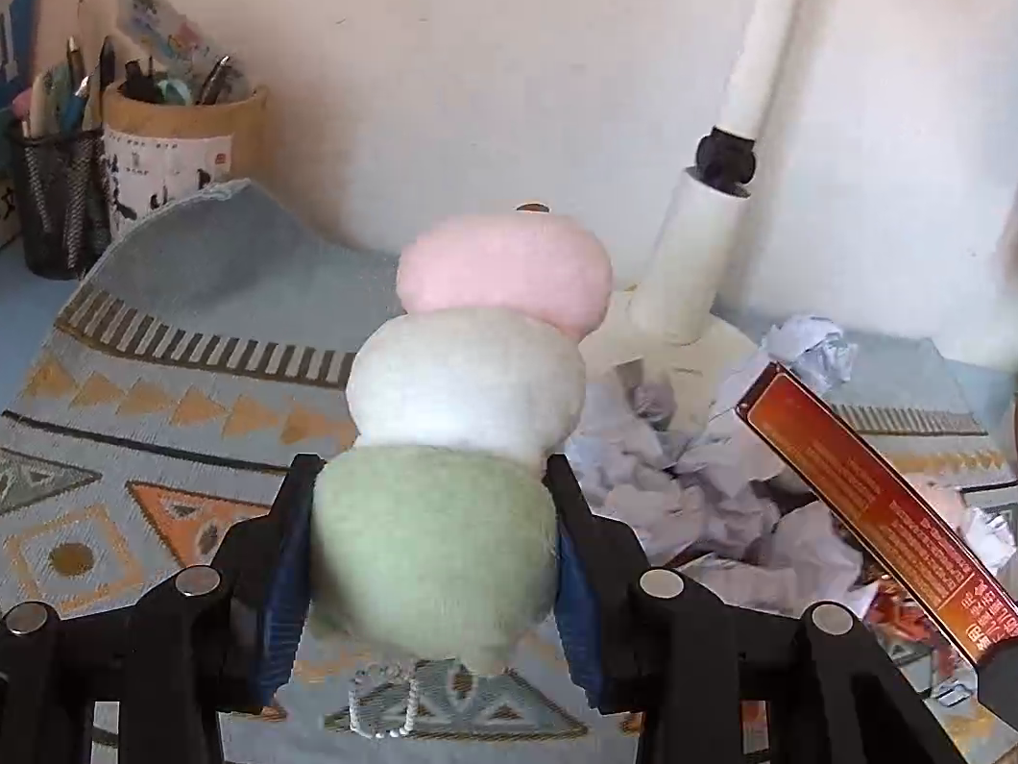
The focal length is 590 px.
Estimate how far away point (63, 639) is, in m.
0.065
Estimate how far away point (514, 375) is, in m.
0.122
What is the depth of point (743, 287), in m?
0.412
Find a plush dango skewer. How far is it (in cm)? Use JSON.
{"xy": [472, 388], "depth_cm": 12.0}
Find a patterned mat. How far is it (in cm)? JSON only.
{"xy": [116, 446], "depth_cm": 23.4}
